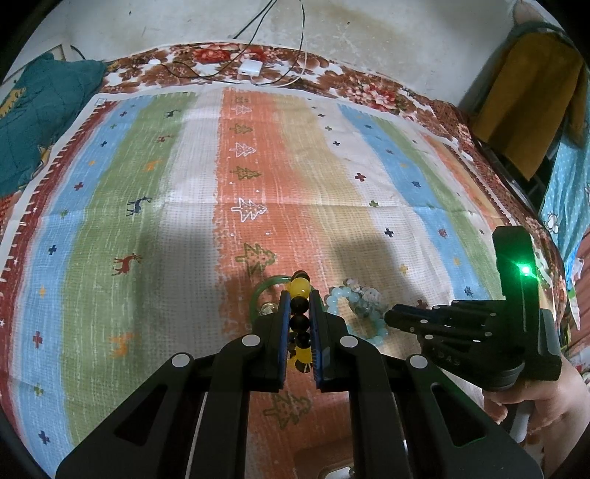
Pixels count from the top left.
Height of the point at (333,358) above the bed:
0.132 meters
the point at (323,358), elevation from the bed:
0.132 meters
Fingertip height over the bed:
0.085 meters
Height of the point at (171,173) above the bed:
0.000 meters
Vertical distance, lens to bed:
0.209 meters
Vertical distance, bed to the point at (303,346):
0.090 meters
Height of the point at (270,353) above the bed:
0.124 meters
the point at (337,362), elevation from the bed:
0.133 meters
